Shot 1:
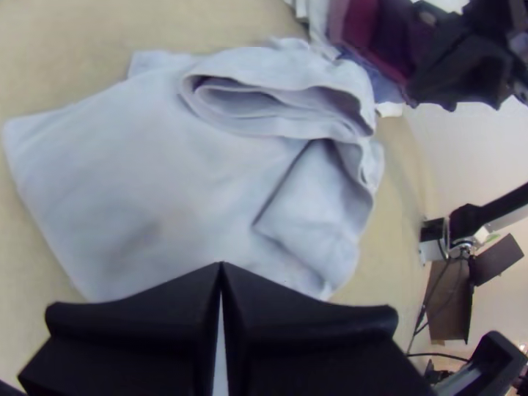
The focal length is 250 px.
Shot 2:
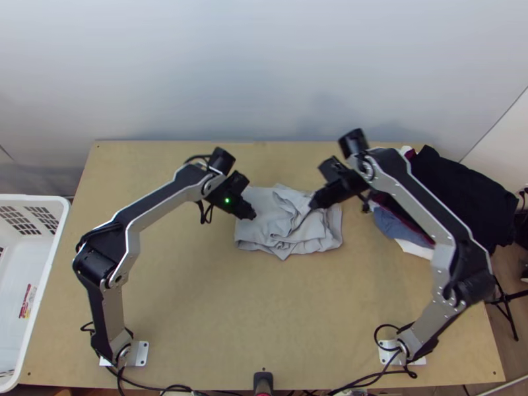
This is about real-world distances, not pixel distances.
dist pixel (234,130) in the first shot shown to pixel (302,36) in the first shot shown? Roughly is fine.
296 millimeters or so.
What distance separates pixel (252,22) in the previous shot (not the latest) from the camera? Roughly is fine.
About 274 millimeters from the camera.
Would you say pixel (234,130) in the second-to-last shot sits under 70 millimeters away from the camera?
No
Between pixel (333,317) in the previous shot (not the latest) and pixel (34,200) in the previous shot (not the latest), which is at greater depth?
It's pixel (34,200) in the previous shot (not the latest).
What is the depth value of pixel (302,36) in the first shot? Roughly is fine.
Around 343 millimeters.
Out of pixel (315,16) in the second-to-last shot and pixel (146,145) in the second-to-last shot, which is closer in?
Pixel (146,145) in the second-to-last shot sits closer.
